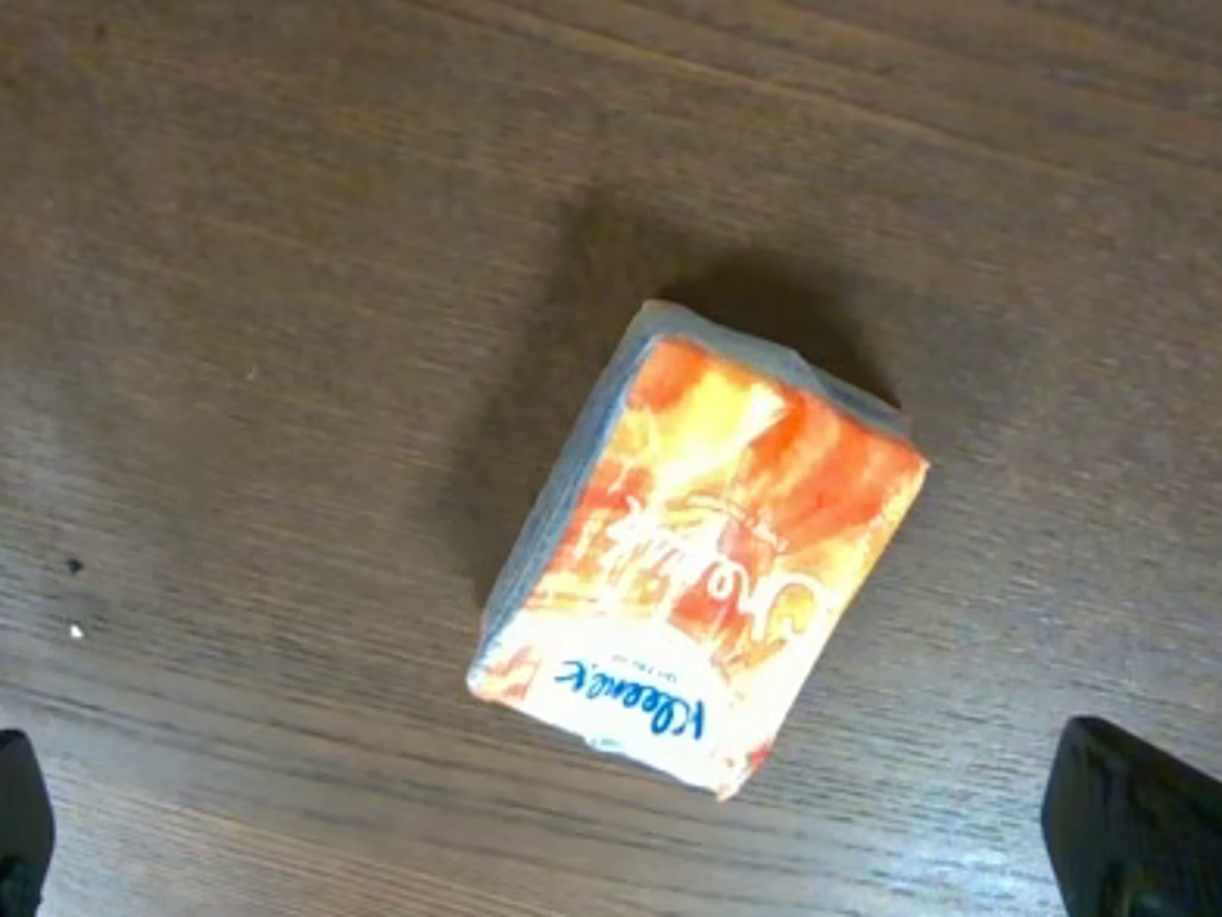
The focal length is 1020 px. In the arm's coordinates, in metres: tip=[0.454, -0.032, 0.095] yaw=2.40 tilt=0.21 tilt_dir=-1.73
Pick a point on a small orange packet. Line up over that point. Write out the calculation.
Small orange packet: at (727, 497)
Spot straight below the gripper: (603, 503)
Offset right in the image ~ 0.020 m
Offset up in the image ~ 0.002 m
Image right, in the arm's axes = (cos(yaw), sin(yaw)) = (cos(2.40), sin(2.40)) = (-0.737, 0.675)
Image up, in the arm's axes = (-sin(yaw), cos(yaw)) = (-0.675, -0.737)
Move = offset right * image right + offset up * image up = 0.020 * (-0.737, 0.675) + 0.002 * (-0.675, -0.737) = (-0.016, 0.012) m
Goal = tip + move = (0.454, -0.032) + (-0.016, 0.012) = (0.438, -0.020) m
Length of the move = sqrt((-0.016)**2 + 0.012**2) = 0.02000 m
Lined up to begin with (within 0.02 m)? 0.02000 >= 0.02, so no
